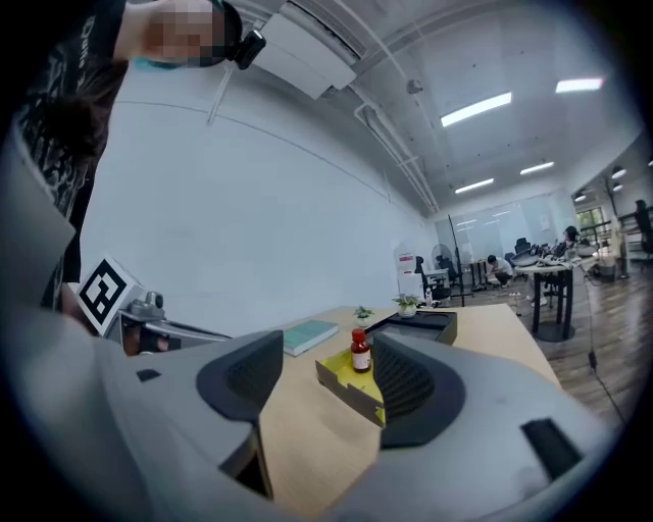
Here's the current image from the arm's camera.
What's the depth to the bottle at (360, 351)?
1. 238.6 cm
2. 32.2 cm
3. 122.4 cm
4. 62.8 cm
2.
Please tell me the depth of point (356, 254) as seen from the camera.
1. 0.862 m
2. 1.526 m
2.
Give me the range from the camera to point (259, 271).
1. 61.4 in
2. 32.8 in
2.
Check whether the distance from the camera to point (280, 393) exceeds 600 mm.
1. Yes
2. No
2.
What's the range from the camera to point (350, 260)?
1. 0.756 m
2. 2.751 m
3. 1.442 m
3.
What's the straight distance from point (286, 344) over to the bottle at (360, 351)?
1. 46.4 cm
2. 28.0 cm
2.
